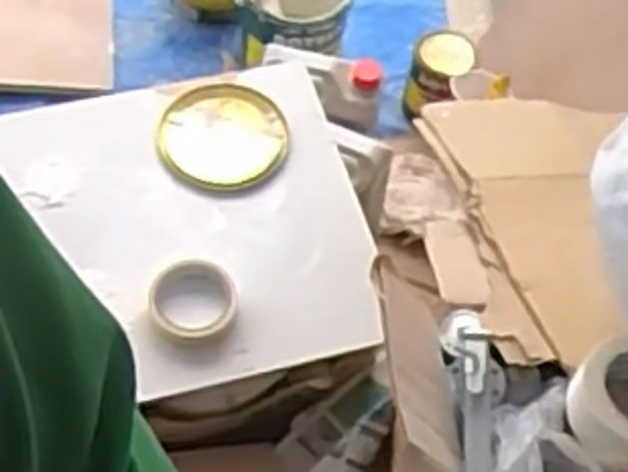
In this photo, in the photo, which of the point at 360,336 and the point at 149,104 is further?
the point at 149,104

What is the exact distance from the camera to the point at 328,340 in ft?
4.025

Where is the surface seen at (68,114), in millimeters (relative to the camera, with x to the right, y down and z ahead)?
(-303, -149, 1407)

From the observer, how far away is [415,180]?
1794 millimetres

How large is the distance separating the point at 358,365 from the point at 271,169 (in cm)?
25.2

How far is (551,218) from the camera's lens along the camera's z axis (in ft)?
3.933

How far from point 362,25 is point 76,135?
77.6 centimetres

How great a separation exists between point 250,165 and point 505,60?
2.069 feet

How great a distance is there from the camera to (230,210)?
1.343 metres

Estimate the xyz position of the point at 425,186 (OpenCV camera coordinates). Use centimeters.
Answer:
(17.3, -7.7, 178.2)

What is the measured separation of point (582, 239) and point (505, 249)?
0.270 feet

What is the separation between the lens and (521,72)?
1786 millimetres

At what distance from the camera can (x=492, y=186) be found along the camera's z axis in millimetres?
1220

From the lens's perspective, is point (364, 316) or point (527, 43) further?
point (527, 43)

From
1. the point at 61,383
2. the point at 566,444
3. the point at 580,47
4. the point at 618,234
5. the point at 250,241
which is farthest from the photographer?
the point at 580,47

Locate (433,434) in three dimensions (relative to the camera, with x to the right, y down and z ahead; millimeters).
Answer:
(100, 166, 971)

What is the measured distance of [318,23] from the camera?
1.778 meters

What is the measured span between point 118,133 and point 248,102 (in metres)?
0.162

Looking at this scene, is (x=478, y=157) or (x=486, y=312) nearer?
(x=486, y=312)

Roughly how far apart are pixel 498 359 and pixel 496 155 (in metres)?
0.334

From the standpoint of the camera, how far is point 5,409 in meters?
0.332

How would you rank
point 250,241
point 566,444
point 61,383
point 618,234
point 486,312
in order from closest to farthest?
point 61,383
point 618,234
point 566,444
point 486,312
point 250,241

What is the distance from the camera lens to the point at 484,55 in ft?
6.083
